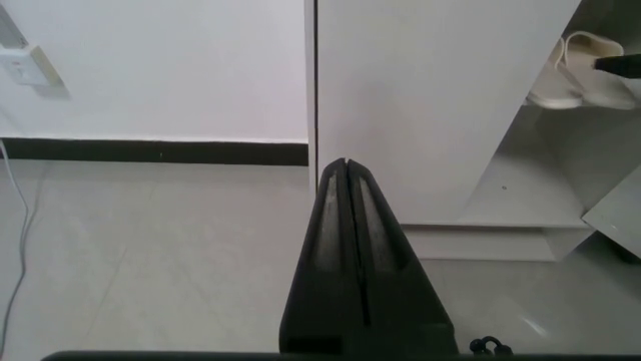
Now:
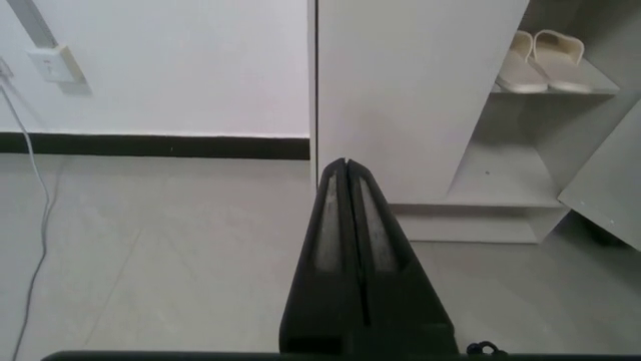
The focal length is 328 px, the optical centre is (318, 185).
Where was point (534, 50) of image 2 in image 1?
[565, 55]
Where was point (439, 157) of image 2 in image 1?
[453, 179]
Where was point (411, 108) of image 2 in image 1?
[424, 128]
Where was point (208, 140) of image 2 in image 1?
[200, 146]
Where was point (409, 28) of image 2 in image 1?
[426, 39]
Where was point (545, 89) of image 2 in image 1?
[579, 104]
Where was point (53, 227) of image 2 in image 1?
[33, 242]
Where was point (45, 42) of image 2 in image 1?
[13, 42]
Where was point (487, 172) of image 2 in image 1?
[504, 188]
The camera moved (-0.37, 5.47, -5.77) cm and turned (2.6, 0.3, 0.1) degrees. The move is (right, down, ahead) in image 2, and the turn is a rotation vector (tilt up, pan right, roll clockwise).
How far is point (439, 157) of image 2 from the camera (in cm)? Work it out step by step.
Same point in image 1: (453, 179)
Lens distortion: small
With the camera's turn undone = (453, 179) rotated by (-2.6, -0.3, -0.1) degrees = (451, 194)
Disparity in y = 194 - 157 = 37 px
Pixels from centre = 194 - 185 = 9 px
Depth = (focal length * move down - pixels from centre * move ahead) / disparity = (328 * 5.47 - 9 * (-5.77)) / 37 = (1794.16 - (-51.93)) / 37 = 1846.09 / 37 = 49.9 cm
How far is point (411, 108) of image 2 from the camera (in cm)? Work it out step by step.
Same point in image 1: (424, 128)
Lens distortion: small
With the camera's turn undone = (424, 128) rotated by (-2.6, -0.3, -0.1) degrees = (421, 143)
Disparity in y = 143 - 108 = 35 px
Pixels from centre = 143 - 185 = -42 px
Depth = (focal length * move down - pixels from centre * move ahead) / disparity = (328 * 5.47 - (-42) * (-5.77)) / 35 = (1794.16 - 242.34) / 35 = 1551.82 / 35 = 44.3 cm
